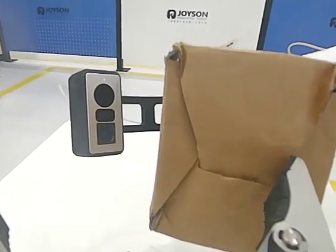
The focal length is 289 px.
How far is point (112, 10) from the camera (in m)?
2.92
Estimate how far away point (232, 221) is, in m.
0.14
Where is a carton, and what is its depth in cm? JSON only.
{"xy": [248, 145], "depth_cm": 12.3}
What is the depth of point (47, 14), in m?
3.14
